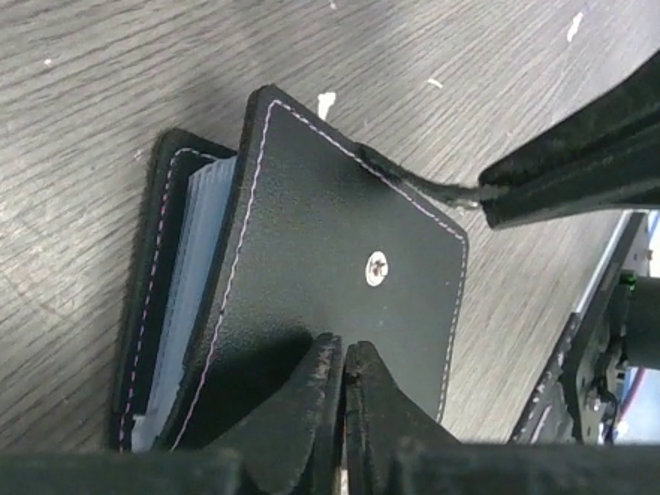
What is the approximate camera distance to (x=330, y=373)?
0.12 m

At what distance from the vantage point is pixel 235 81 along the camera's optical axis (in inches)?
5.86

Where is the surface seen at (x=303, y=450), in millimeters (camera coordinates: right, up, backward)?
(-3, -25, -80)

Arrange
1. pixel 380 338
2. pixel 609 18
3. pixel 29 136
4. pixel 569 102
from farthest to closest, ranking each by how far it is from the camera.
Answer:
pixel 609 18 > pixel 569 102 > pixel 380 338 > pixel 29 136

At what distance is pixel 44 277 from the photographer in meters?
0.11

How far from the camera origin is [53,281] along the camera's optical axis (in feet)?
0.38

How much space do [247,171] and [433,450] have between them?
9.6 centimetres

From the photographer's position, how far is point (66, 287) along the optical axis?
118 mm

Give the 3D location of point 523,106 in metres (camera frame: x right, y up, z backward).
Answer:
(0.088, 0.064, -0.295)

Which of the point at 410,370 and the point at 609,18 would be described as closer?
the point at 410,370

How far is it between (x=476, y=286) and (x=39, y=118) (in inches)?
7.50

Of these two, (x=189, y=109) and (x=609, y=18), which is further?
(x=609, y=18)

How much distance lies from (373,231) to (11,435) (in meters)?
0.09

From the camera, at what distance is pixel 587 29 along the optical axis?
0.37 m

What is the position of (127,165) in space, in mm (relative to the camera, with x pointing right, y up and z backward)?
(-39, 16, -127)

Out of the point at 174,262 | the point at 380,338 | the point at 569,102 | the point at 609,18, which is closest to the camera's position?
the point at 174,262

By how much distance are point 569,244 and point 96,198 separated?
0.997 feet

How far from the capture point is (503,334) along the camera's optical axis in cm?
29.1

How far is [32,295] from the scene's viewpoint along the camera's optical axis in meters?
0.11

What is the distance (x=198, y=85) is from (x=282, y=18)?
33 millimetres

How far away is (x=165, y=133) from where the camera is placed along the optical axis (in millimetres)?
134

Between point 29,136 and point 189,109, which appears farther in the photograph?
point 189,109

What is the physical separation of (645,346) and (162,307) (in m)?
0.37
